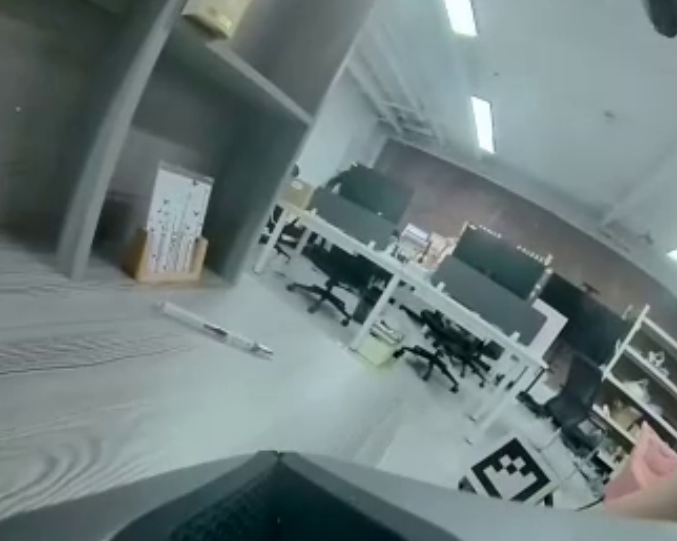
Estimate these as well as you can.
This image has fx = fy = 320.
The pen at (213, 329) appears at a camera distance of 31.8 centimetres.
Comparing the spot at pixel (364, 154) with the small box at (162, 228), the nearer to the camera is the small box at (162, 228).
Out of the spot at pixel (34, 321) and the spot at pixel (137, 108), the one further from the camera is the spot at pixel (137, 108).
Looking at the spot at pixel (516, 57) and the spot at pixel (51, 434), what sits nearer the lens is the spot at pixel (51, 434).
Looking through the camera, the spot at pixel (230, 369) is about 28.0 centimetres away.
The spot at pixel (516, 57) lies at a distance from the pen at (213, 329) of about 328.9 centimetres.
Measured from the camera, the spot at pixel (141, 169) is 38.8 centimetres away.
